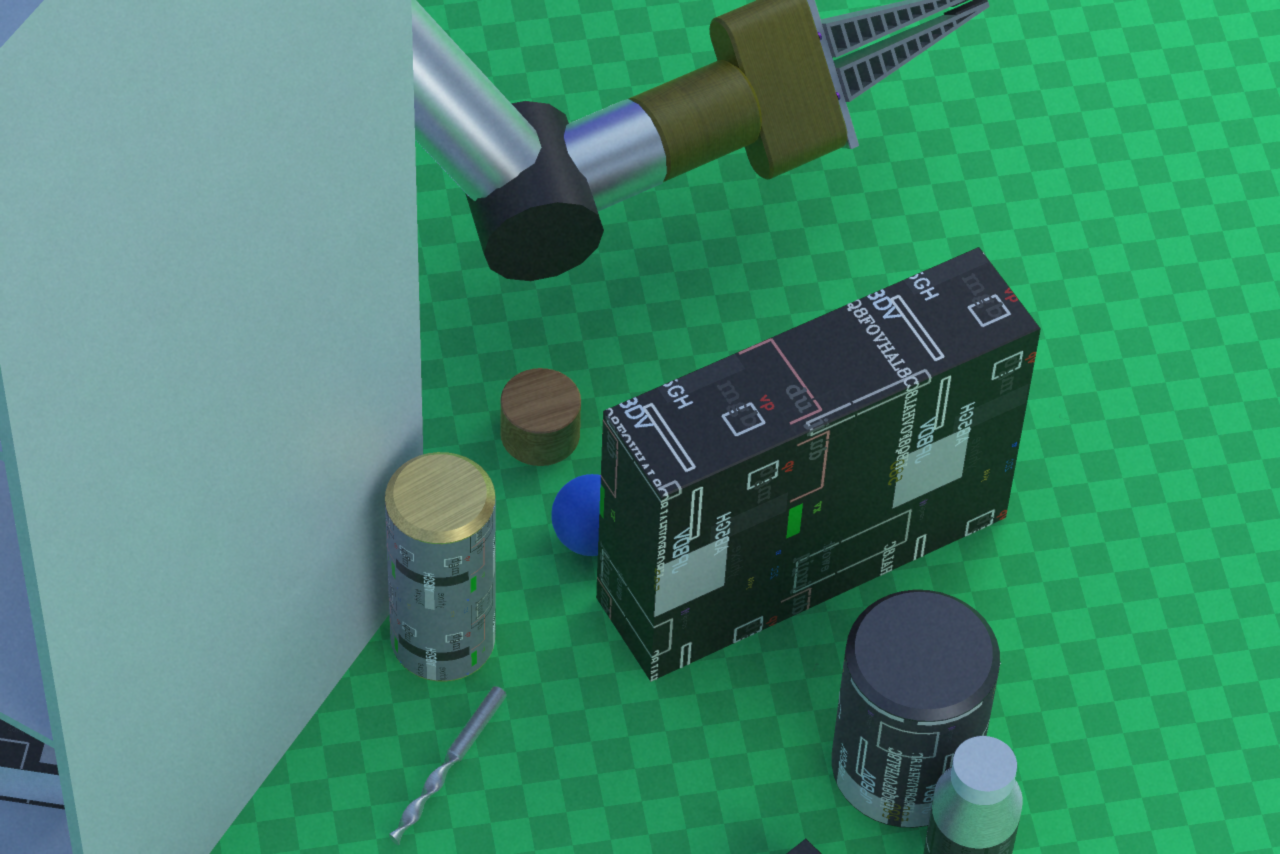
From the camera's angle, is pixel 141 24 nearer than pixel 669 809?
Yes

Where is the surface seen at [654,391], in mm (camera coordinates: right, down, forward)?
(7, -17, 1943)

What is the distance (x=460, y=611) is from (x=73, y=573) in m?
0.347

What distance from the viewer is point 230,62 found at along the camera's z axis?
1.585 meters

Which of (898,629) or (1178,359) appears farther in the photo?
(1178,359)

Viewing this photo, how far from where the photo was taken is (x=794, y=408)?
6.364ft

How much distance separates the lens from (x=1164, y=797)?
2015 mm

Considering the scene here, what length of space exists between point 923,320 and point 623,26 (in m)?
0.396

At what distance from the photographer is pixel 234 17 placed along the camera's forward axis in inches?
61.80

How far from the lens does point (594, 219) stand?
2070 mm

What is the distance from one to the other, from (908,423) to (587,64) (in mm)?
397

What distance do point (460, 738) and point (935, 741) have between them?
245 mm

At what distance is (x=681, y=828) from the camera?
1996mm

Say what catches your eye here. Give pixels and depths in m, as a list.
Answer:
- can (910, 701): 1.914 m

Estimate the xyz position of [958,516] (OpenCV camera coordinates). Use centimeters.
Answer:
(16.4, 4.6, 207.9)

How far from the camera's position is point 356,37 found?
5.536ft

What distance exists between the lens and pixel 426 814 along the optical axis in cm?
199.7

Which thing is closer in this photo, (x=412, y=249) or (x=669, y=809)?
(x=412, y=249)
